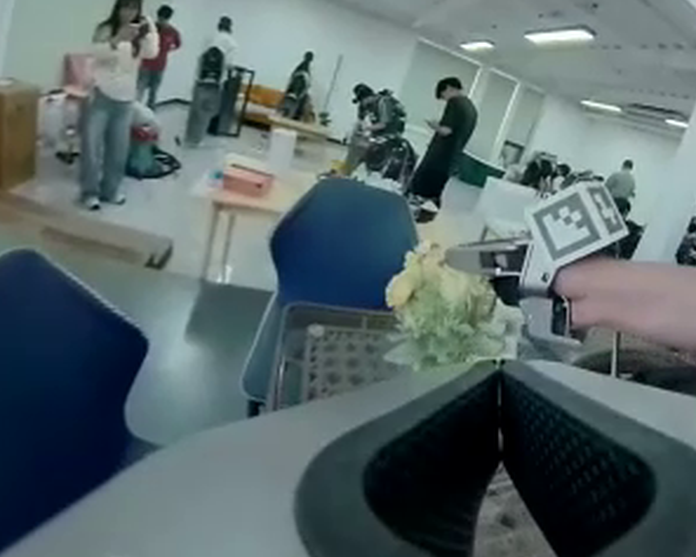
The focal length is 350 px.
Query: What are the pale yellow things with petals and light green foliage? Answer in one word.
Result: Flowers
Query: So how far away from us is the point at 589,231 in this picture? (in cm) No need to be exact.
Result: Depth: 26 cm.
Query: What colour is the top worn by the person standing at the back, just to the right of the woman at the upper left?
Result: The top is red.
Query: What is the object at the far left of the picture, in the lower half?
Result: It is a chair.
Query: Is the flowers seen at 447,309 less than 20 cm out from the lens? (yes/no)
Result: no
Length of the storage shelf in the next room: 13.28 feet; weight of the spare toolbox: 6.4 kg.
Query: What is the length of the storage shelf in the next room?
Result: The storage shelf in the next room is 13.28 feet long.
